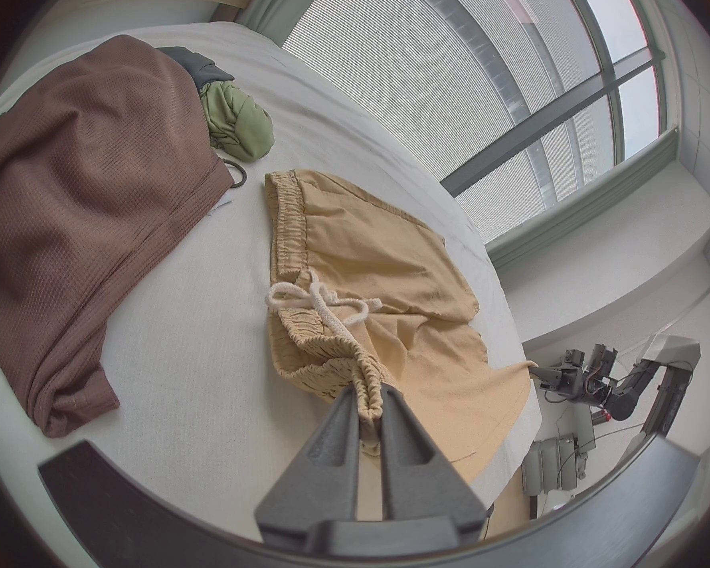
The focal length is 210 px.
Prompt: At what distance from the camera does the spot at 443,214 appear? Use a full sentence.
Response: Looking through the camera, the spot at 443,214 is about 30.2 inches away.

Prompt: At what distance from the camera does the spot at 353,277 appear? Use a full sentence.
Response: Looking through the camera, the spot at 353,277 is about 9.0 inches away.

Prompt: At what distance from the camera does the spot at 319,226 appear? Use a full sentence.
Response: Looking through the camera, the spot at 319,226 is about 8.1 inches away.

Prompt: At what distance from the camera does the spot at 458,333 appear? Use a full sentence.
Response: Looking through the camera, the spot at 458,333 is about 13.7 inches away.

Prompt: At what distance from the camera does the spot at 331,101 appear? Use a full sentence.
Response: Looking through the camera, the spot at 331,101 is about 20.4 inches away.

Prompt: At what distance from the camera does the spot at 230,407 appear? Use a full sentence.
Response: Looking through the camera, the spot at 230,407 is about 4.6 inches away.

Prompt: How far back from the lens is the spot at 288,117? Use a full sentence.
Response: The depth at the spot at 288,117 is 12.2 inches.

